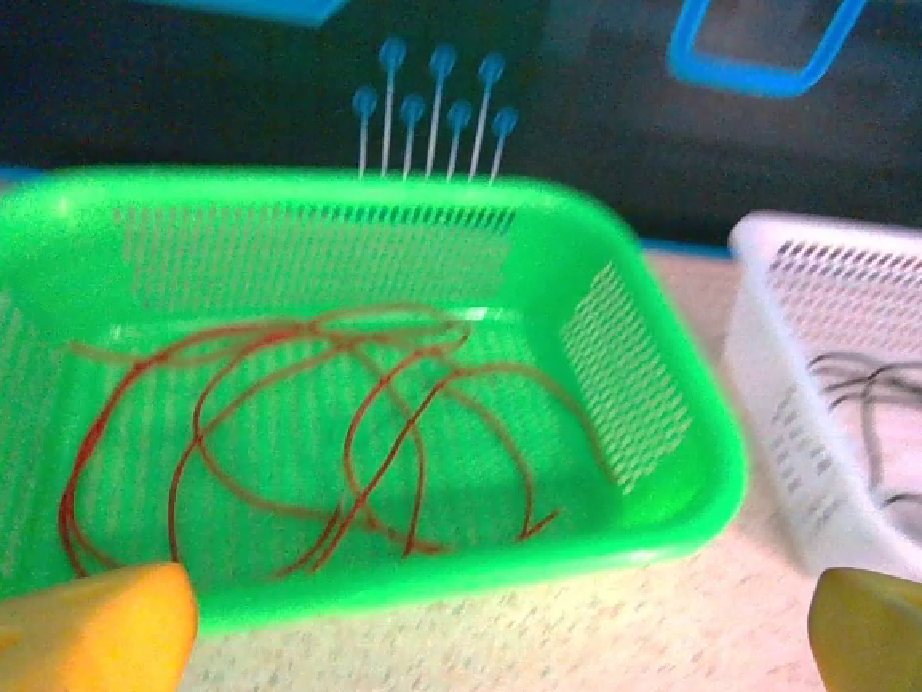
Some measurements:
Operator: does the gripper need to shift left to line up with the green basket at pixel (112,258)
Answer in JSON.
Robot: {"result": true}
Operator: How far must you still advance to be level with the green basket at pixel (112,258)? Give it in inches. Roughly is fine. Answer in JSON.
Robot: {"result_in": 11}
